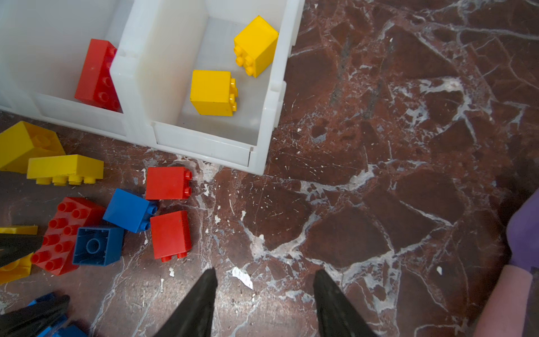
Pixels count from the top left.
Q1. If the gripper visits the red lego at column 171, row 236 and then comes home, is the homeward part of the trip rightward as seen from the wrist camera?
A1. yes

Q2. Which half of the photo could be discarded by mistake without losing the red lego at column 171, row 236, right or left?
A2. right

